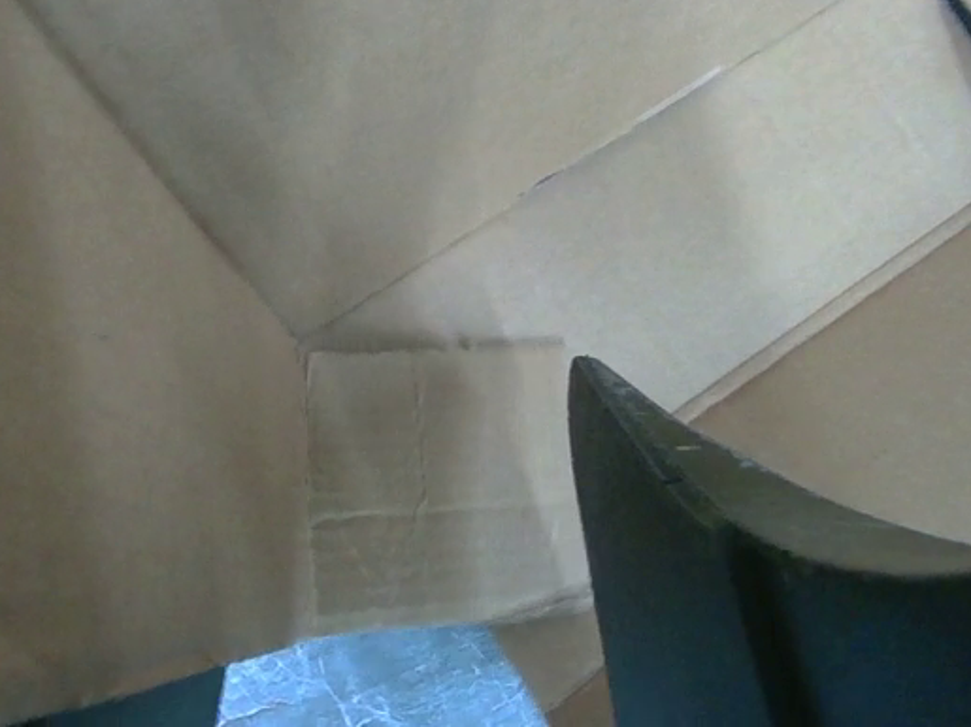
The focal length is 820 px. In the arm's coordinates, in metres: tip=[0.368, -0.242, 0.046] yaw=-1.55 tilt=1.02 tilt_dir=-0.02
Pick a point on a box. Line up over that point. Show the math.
Box: at (170, 142)
Where the gripper would land: (408, 380)
Offset right in the picture ≈ -0.042 m
Offset up in the picture ≈ 0.040 m
Picture right, in the arm's axes = (cos(yaw), sin(yaw)) = (cos(-1.55), sin(-1.55)) = (0.021, -1.000)
Picture up, in the arm's axes = (-sin(yaw), cos(yaw)) = (1.000, 0.021)
Move = offset right × picture right + offset up × picture up = -0.042 × (0.021, -1.000) + 0.040 × (1.000, 0.021) = (0.039, 0.043) m
New position = tip + move = (0.368, -0.242) + (0.039, 0.043) = (0.407, -0.199) m
Length of the move = √(0.039² + 0.043²) = 0.058 m
Lined up already (within 0.02 m)? 0.058 ≥ 0.02, so no
